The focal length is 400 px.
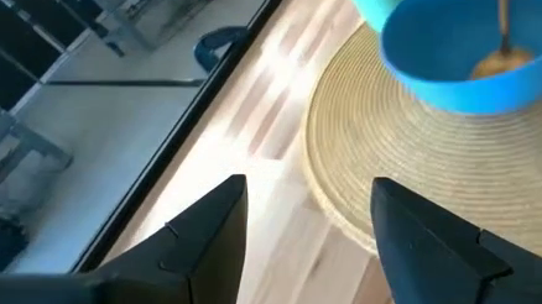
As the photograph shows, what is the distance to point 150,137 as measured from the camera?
2641mm

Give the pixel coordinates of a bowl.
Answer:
(500, 63)

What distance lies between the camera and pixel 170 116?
2.686m

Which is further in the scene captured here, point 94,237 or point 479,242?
point 94,237

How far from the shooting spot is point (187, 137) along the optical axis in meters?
0.555

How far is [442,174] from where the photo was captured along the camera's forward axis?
306 millimetres

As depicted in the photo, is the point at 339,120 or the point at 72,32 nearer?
the point at 339,120

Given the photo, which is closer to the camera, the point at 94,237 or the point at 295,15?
the point at 94,237

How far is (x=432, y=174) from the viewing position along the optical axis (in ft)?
1.020

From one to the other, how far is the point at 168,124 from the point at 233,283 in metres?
2.623

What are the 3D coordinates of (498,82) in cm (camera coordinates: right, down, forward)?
(14.2, -4.4, 24.5)

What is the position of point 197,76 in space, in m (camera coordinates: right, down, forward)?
(-0.522, -0.544, 2.838)

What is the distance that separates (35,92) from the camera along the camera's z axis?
14.364ft

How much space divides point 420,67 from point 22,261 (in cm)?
288.3

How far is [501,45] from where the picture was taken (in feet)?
1.007

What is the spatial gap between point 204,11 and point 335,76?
339.4 cm

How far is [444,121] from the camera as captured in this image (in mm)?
334

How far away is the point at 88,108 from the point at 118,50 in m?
0.749
